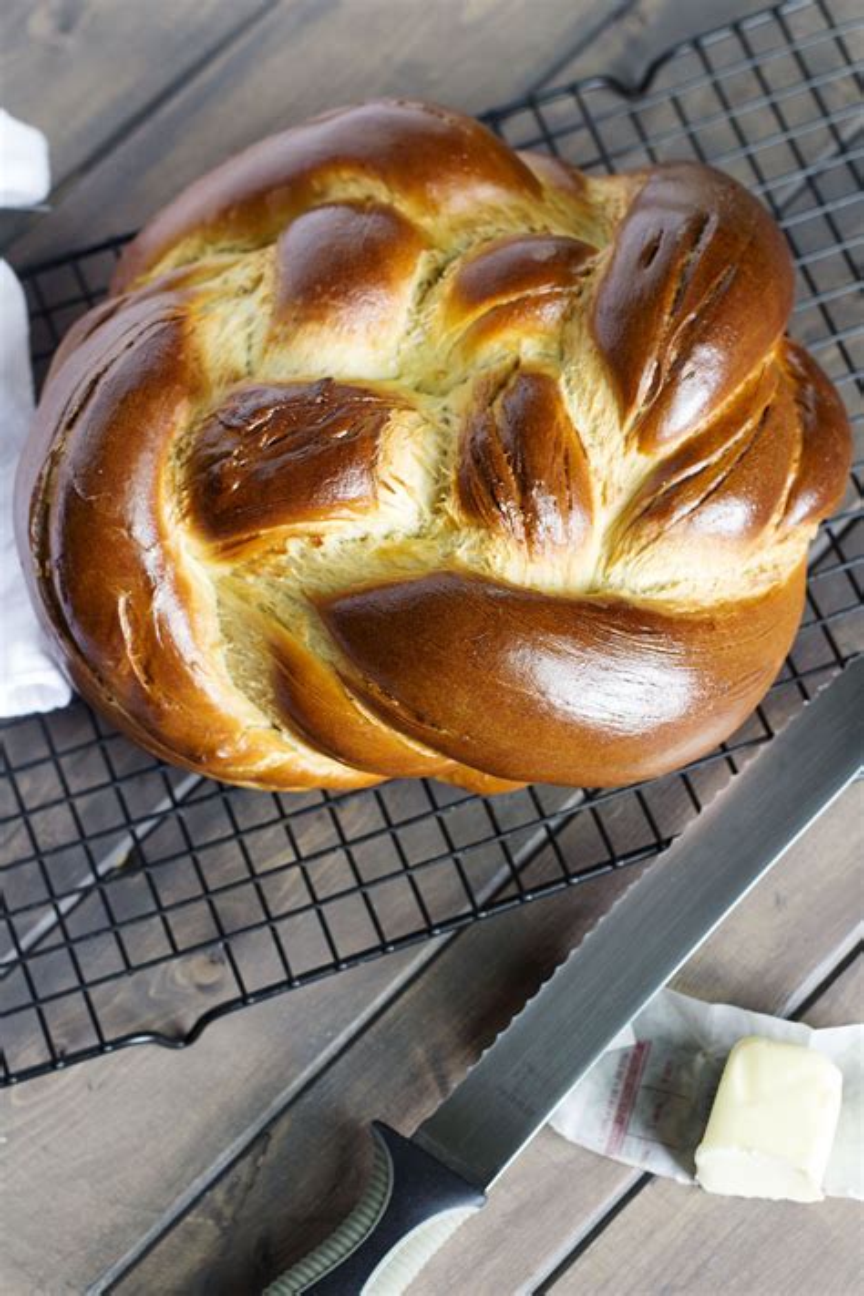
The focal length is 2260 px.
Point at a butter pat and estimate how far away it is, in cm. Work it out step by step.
Position in the image: (771, 1123)
Endpoints: (744, 1196), (799, 1045)
Span in the image = √((799 − 744)² + (1196 − 1045)²) = 161 px
Physical span ≈ 5.2 cm
Distance from the camera = focal length × physical span / span in the image = 2260 × 5.2 / 161 = 73.0 cm
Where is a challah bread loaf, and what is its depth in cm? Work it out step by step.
Position in the image: (434, 467)
Endpoints: (26, 504), (843, 423)
Span in the image = √((843 − 26)² + (504 − 423)²) = 821 px
Physical span ≈ 23.3 cm
Distance from the camera = focal length × physical span / span in the image = 2260 × 23.3 / 821 = 64.1 cm
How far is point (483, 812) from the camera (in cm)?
75.7
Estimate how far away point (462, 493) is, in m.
0.623
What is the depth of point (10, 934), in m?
0.746
